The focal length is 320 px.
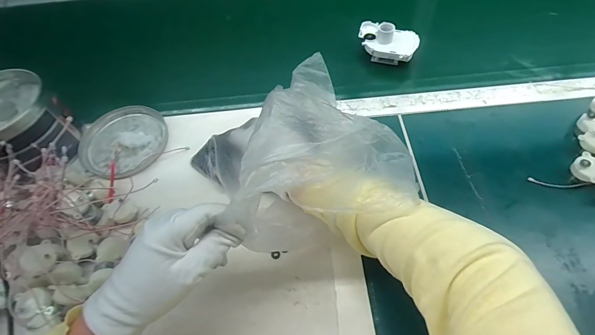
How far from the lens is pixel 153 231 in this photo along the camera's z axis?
0.26 m

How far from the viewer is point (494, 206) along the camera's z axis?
1.320ft

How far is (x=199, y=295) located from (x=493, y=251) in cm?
29.0

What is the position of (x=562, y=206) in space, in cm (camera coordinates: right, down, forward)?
(32.7, 4.8, 39.7)

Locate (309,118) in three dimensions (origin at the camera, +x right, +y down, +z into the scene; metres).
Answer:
(0.011, -0.046, 0.302)

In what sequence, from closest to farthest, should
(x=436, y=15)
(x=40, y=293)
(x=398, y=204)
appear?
(x=398, y=204)
(x=40, y=293)
(x=436, y=15)

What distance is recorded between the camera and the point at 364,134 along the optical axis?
1.019 feet

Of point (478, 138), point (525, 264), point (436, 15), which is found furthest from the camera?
point (436, 15)

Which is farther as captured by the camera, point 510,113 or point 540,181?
point 510,113

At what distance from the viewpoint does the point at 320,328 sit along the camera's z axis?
0.34 metres

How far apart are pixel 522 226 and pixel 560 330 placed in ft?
0.75

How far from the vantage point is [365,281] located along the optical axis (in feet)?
1.20

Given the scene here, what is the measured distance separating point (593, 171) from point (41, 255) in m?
0.65

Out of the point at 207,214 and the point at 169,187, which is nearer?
the point at 207,214

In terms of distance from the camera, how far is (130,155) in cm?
48.1

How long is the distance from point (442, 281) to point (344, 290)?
142mm

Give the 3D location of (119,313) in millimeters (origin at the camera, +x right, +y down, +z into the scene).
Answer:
(-136, 112, 246)

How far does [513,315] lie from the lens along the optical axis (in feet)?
0.66

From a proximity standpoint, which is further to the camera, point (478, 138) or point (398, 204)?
point (478, 138)

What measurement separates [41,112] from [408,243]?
1.546 ft

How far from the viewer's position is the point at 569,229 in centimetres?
38.2

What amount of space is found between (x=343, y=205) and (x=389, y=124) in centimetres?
24.1

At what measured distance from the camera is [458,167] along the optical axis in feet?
1.43
